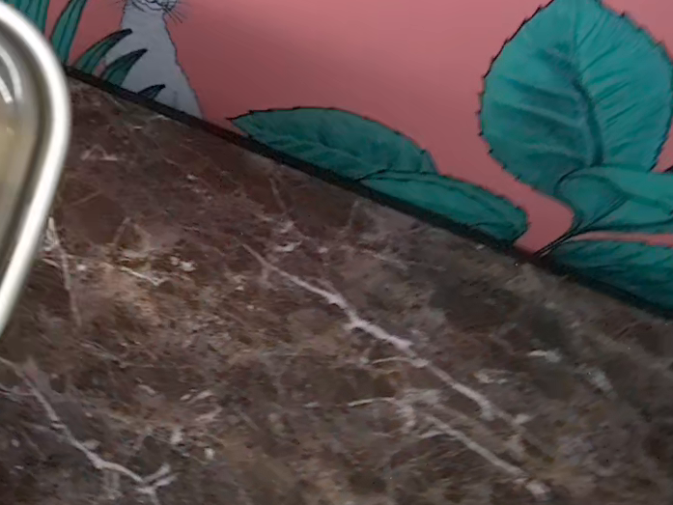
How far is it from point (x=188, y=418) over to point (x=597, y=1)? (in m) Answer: 0.458 m
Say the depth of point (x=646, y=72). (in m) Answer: 0.624 m
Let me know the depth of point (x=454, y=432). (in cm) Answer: 65.2 cm
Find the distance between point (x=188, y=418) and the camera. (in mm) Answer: 579 mm
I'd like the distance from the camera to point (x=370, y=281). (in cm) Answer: 71.1 cm
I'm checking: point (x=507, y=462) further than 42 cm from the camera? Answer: yep
